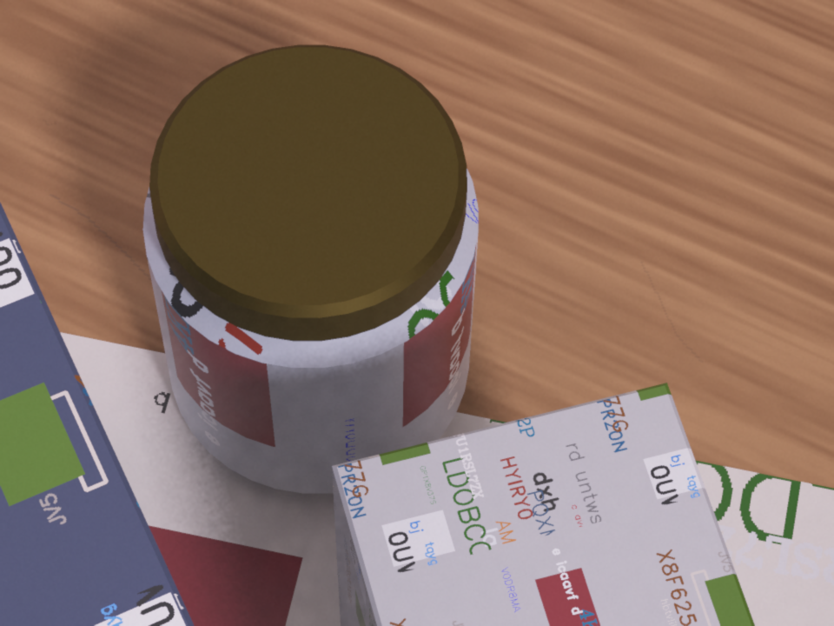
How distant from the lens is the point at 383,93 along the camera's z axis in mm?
522

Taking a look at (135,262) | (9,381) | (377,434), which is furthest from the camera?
(135,262)

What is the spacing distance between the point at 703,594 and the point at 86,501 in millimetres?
135

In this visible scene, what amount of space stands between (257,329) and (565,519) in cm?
10.5

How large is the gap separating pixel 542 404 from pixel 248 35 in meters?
0.138

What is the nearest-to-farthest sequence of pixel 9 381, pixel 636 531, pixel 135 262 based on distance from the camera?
pixel 9 381 < pixel 636 531 < pixel 135 262

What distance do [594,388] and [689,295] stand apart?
3.7 centimetres

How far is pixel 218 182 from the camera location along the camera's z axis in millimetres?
511

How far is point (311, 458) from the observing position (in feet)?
1.824

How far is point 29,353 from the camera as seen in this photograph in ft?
1.130

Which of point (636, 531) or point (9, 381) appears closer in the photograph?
point (9, 381)

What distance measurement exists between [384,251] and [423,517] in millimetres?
91

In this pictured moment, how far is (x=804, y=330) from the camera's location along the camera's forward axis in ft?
1.983

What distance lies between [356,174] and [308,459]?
80 mm

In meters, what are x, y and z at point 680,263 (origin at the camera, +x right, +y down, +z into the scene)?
(0.069, -0.013, 0.613)

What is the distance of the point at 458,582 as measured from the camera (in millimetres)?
423

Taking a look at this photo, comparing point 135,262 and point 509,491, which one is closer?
point 509,491

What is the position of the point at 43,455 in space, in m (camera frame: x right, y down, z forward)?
(-0.054, 0.021, 0.337)

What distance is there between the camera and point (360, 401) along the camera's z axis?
0.531 m

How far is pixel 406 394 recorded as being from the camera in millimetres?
540

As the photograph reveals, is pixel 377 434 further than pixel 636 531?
Yes

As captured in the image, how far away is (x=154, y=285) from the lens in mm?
532

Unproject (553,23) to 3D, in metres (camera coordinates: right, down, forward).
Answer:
(0.038, -0.080, 0.648)
